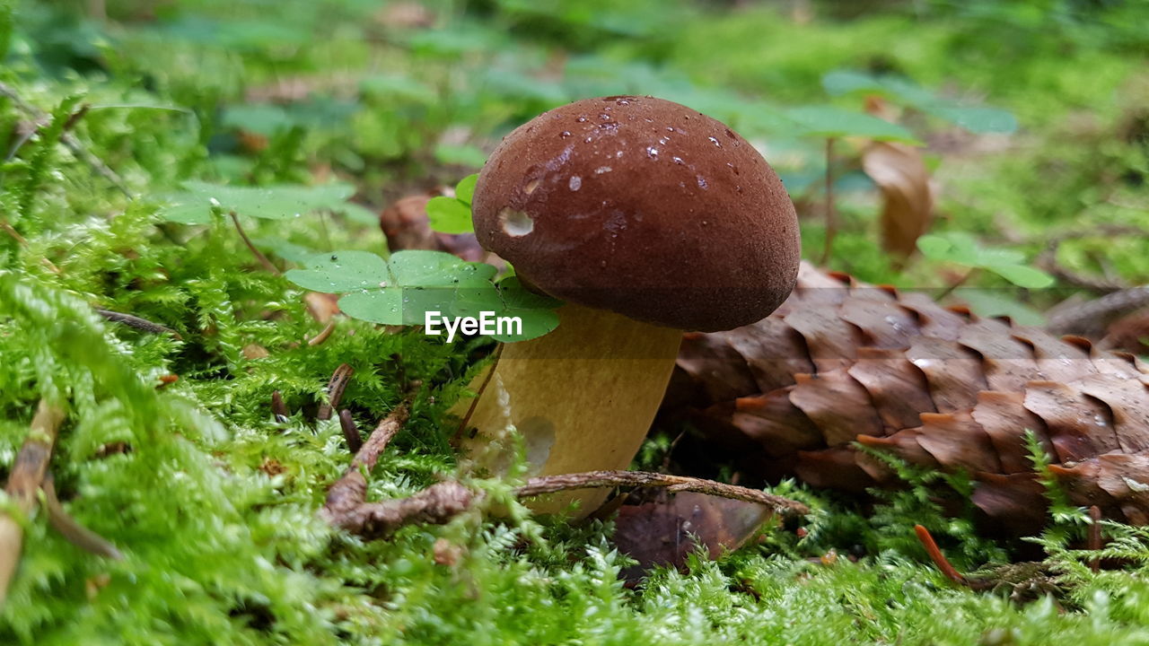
length estimate for the clover leaf at pixel (423, 289) (mm) = 39
the fallen leaf at pixel (682, 528) → the mushroom stem at pixel (571, 400) length (mm) = 27
the mushroom stem at pixel (571, 400)_width (mm) = 23
